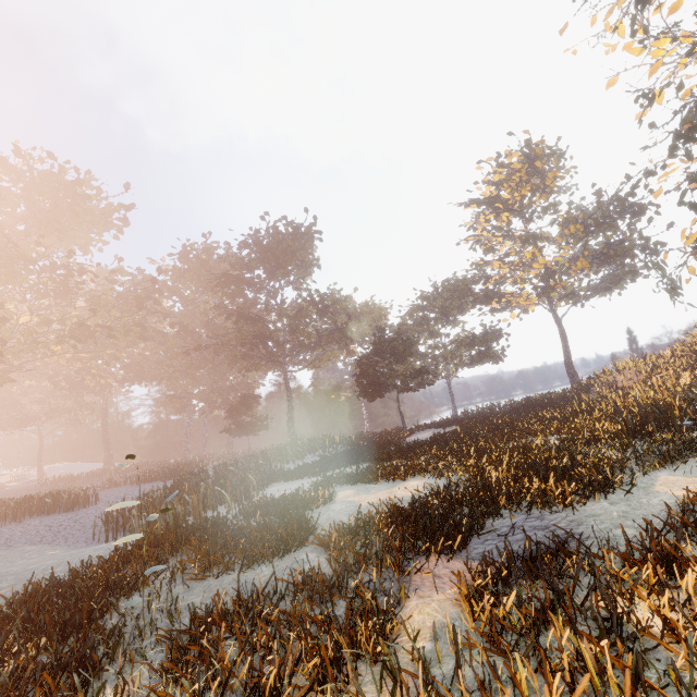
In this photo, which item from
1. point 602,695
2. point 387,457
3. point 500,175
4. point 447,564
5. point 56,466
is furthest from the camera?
point 56,466

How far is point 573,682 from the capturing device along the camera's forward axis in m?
2.57

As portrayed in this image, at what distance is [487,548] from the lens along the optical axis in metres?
5.42

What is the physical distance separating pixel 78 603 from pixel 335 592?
432 cm

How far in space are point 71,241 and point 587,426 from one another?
50456mm

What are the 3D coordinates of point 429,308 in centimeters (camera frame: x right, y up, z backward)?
(1067, 523, -4584)

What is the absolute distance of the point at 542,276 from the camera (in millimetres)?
37938

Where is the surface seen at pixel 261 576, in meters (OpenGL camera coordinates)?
(-1.47, -3.88, -5.93)

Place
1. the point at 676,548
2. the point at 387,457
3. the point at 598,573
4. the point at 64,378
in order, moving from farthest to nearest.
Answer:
the point at 64,378 → the point at 387,457 → the point at 676,548 → the point at 598,573

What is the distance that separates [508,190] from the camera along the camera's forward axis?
43.7 meters

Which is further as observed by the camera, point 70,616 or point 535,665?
point 70,616

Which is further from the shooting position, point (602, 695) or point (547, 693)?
point (602, 695)

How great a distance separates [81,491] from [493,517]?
93.2ft

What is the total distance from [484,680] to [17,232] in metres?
47.7

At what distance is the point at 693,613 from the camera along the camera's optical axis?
10.4 feet

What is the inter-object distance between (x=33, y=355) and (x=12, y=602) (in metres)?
42.4

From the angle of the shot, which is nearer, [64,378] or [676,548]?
[676,548]

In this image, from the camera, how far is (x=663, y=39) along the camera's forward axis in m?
22.5

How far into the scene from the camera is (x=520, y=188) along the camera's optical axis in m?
43.9

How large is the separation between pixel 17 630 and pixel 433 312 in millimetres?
45151

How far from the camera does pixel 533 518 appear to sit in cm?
610

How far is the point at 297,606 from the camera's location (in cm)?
471

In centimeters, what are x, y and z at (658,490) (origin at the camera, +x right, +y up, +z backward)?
(543, -249, -611)
